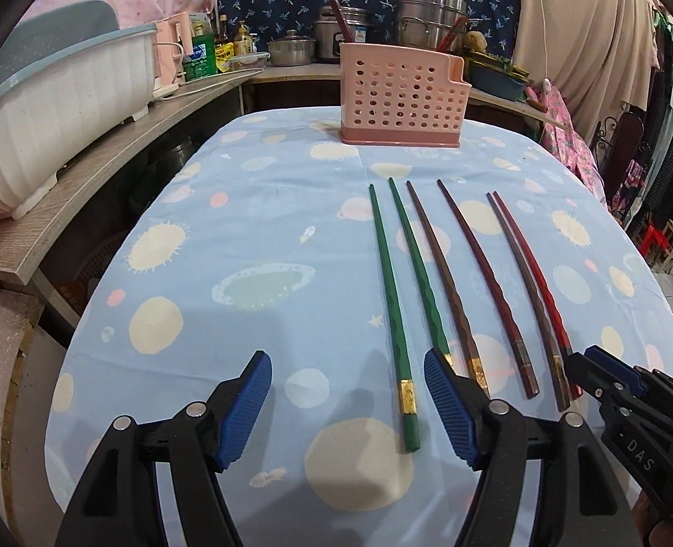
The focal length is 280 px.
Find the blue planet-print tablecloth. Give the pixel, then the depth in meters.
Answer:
(254, 210), 0.250 meters

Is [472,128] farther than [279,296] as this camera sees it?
Yes

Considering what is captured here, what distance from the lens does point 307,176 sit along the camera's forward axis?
0.950ft

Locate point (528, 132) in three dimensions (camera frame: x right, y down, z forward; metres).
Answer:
(0.749, -0.562, 0.799)

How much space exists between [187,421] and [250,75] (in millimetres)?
780

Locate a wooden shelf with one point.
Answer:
[96, 175]

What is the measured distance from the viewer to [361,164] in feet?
1.010

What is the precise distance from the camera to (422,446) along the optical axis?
0.394 ft

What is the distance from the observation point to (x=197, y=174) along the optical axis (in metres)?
0.307

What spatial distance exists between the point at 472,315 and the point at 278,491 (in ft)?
0.529

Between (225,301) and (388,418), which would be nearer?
(388,418)

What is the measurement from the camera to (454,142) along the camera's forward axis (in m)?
0.370

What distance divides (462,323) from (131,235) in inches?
12.40

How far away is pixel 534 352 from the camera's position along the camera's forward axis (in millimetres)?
151

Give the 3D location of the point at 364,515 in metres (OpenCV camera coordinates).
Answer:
(0.012, 0.117, 0.096)

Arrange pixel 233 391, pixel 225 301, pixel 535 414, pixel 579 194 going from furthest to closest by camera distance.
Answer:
pixel 579 194
pixel 225 301
pixel 535 414
pixel 233 391

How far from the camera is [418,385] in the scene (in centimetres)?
14.4

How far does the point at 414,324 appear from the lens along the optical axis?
17.0 cm

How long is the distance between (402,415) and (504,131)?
62.3 cm

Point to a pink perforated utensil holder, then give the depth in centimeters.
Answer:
(401, 98), 30.9 centimeters
